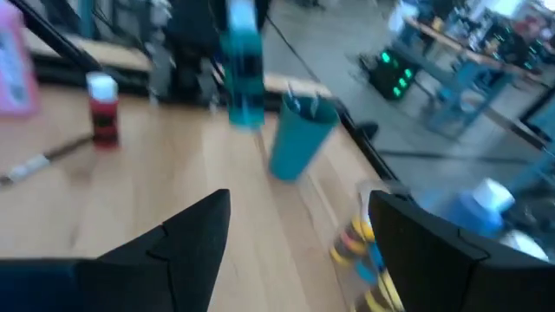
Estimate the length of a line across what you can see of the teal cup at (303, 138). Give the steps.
Real size ~ 13.3 cm
Edges: (294, 180), (313, 98)
Size in the image = sqrt((313 - 294)**2 + (180 - 98)**2) = 84 px
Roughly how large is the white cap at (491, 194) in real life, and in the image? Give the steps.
Real size ~ 4.2 cm
Edges: (480, 183), (505, 209)
Size in the image = sqrt((505 - 480)**2 + (209 - 183)**2) = 36 px
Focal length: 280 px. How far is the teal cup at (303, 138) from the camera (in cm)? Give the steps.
Depth = focal length * real size / size in the image = 280 * 13.3 / 84 = 44.3 cm
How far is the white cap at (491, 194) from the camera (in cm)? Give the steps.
Depth = focal length * real size / size in the image = 280 * 4.2 / 36 = 32.7 cm
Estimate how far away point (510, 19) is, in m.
2.816
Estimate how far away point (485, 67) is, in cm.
277.0
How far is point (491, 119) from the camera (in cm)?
396.3
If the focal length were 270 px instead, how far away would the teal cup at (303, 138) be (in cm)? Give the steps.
Depth = focal length * real size / size in the image = 270 * 13.3 / 84 = 42.8 cm
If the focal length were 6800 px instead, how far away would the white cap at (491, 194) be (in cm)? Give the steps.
Depth = focal length * real size / size in the image = 6800 * 4.2 / 36 = 793.3 cm
